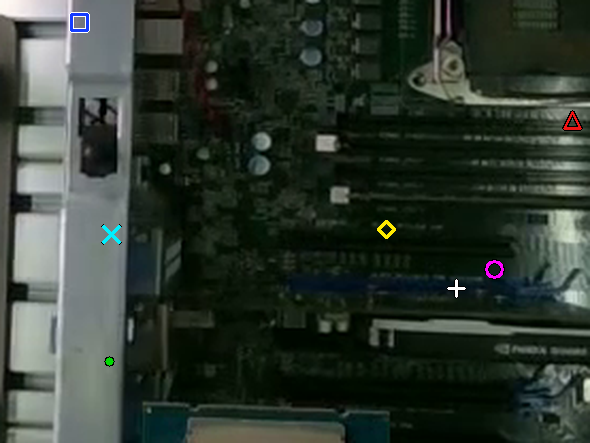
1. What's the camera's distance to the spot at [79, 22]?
Its depth is about 0.202m.
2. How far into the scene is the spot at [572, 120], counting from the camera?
About 0.365m from the camera.
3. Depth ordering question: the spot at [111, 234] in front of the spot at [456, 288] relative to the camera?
yes
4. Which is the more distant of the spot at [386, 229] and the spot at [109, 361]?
That would be the spot at [386, 229].
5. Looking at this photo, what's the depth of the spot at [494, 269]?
It's 0.364m away.
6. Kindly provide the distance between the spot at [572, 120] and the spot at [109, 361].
My estimate is 0.237m.
